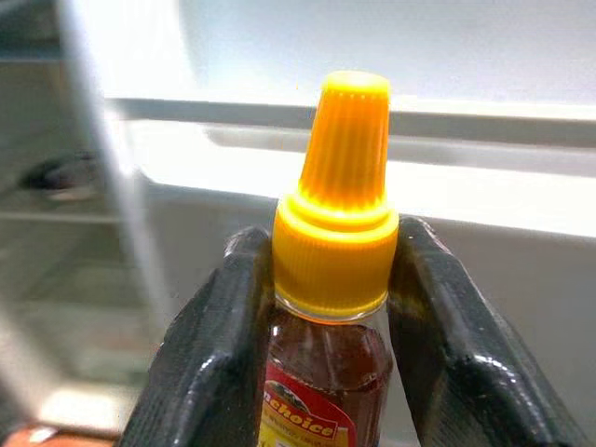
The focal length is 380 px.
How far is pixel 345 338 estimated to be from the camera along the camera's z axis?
8.7cm

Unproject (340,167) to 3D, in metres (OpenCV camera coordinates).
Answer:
(0.008, -0.009, 0.070)

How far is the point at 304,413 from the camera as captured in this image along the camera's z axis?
0.092 meters

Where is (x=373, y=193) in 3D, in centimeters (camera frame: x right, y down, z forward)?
(1.5, -0.5, 7.3)

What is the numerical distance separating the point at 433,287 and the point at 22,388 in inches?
33.34

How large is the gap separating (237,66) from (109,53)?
74mm

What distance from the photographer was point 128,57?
18.3cm

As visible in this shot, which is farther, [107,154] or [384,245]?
[107,154]

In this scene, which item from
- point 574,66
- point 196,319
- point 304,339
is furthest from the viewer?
point 574,66

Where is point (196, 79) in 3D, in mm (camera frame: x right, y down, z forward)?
(-61, -83, 226)

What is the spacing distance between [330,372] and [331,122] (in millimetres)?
57

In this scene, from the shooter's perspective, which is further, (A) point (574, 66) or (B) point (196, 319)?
(A) point (574, 66)

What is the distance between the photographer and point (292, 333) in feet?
0.288

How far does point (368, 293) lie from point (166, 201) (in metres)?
0.168

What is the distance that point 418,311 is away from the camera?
7.1 cm

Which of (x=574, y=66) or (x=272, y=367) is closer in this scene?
(x=272, y=367)

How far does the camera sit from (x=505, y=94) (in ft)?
0.613

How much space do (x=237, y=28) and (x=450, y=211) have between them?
155 mm

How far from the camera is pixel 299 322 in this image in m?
0.087

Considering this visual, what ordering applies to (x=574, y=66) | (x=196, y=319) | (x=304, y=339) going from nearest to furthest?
1. (x=196, y=319)
2. (x=304, y=339)
3. (x=574, y=66)

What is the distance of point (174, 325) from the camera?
2.55 inches

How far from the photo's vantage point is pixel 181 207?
22.3 centimetres

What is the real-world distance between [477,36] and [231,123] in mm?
126
